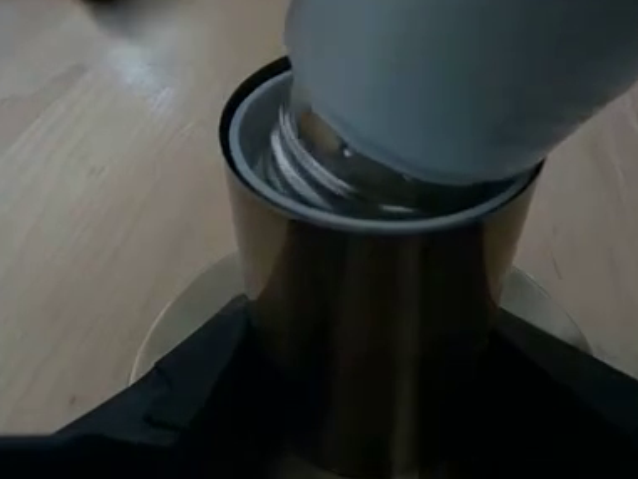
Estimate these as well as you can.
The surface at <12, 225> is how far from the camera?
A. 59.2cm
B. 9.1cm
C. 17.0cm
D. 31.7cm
C.

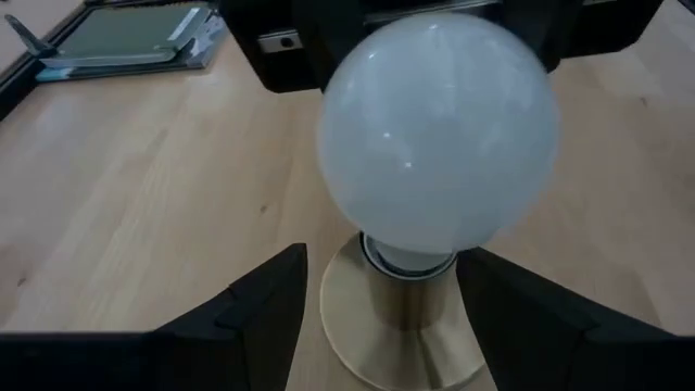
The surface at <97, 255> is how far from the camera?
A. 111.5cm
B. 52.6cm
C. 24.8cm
C.

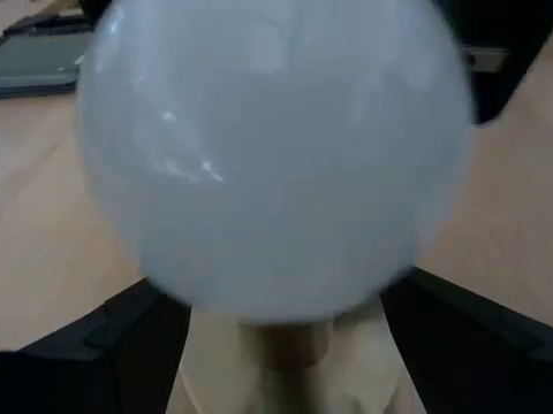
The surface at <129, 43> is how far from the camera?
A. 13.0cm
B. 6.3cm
B.

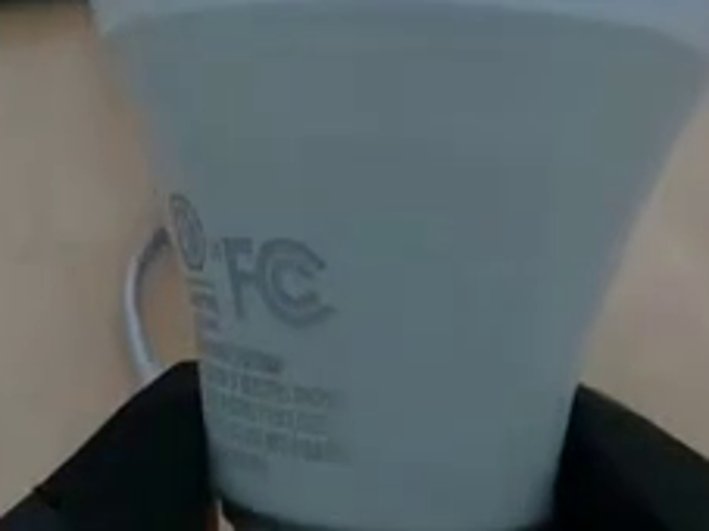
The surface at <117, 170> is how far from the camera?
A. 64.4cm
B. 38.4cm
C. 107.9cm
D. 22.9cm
B.

